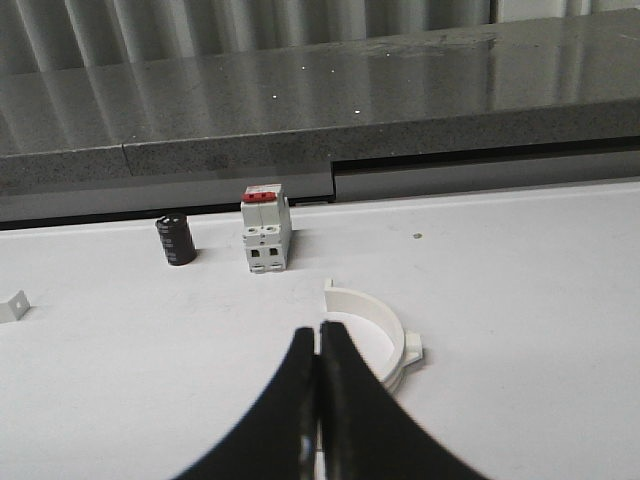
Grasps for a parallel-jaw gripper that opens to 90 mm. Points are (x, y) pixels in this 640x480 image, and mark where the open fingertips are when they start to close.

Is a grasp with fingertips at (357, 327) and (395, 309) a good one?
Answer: Yes

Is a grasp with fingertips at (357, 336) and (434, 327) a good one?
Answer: Yes

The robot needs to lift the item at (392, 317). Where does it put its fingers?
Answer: [[367, 330], [402, 317]]

